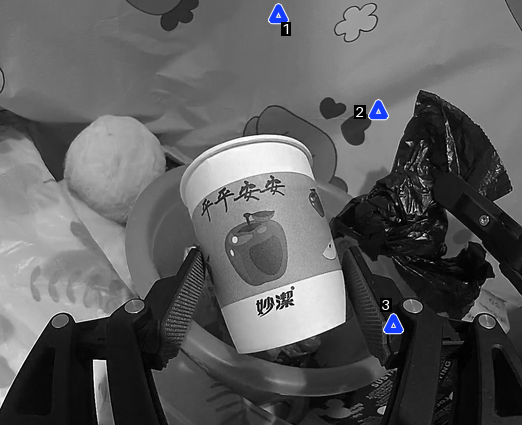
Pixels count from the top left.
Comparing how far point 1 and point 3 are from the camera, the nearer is point 3.
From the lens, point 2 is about 13 in away.
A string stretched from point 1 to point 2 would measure 8 in.
